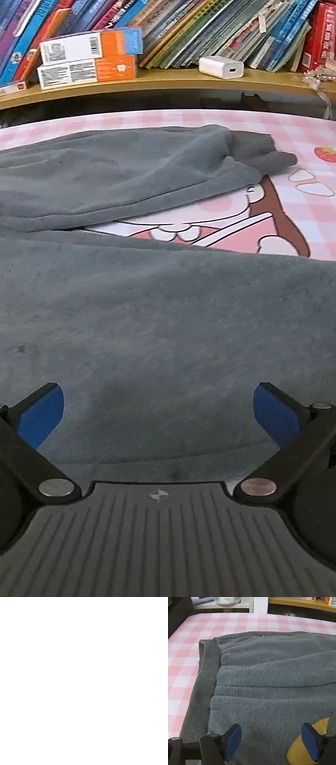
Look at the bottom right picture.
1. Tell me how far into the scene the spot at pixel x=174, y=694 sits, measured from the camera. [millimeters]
242 millimeters
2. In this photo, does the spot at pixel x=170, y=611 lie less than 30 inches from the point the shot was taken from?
yes
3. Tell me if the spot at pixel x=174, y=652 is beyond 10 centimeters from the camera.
yes
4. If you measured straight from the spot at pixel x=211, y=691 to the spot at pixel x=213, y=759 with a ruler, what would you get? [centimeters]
14.7 centimeters
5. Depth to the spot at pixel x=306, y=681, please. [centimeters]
23.2 centimeters
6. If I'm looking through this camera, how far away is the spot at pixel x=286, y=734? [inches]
7.1 inches
